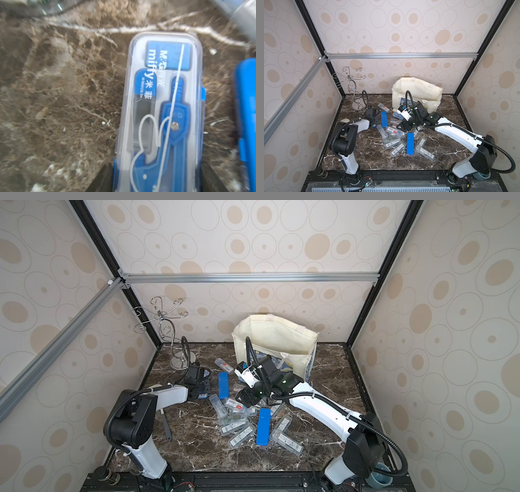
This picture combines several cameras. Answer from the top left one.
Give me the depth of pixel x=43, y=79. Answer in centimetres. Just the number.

14.9

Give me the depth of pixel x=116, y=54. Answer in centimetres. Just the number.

14.2

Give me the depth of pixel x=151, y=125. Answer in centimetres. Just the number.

8.7

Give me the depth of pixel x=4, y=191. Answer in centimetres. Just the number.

13.7

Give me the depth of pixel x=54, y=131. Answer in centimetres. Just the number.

13.9

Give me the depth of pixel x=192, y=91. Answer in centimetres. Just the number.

8.6

